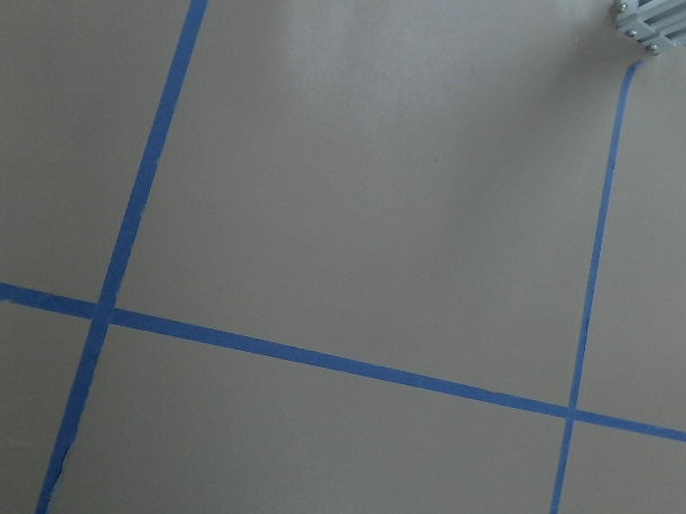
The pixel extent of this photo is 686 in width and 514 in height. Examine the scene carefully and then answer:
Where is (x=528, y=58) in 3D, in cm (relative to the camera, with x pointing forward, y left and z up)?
(46.2, -16.5, 17.6)

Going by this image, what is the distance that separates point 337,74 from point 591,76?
26.7cm

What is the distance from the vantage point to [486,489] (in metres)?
0.428

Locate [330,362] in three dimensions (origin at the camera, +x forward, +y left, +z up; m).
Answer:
(0.375, 0.009, -0.076)

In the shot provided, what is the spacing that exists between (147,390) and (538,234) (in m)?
0.341

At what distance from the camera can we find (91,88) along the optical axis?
0.316 metres

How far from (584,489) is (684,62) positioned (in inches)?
17.84

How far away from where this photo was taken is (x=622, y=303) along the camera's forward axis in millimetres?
503

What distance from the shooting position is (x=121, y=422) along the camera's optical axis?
317mm

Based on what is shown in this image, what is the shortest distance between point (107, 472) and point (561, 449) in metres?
0.371

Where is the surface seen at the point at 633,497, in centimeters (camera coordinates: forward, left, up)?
(50.1, -28.1, -23.3)

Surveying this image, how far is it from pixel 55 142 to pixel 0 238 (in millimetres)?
64

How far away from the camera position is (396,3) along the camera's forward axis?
0.407 meters

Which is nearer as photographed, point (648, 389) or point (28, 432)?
point (28, 432)

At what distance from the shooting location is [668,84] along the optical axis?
54.2 centimetres

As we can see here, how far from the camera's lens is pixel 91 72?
31.6 cm

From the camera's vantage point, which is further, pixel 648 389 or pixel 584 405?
pixel 648 389

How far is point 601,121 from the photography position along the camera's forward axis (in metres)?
0.498

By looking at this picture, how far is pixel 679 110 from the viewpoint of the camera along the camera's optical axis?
0.548m

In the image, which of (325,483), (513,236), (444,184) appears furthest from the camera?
(513,236)

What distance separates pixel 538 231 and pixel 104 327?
0.355 metres

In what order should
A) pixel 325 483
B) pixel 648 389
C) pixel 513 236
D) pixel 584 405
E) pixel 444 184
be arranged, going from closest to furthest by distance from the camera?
pixel 325 483
pixel 444 184
pixel 513 236
pixel 584 405
pixel 648 389

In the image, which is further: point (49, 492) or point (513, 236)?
point (513, 236)
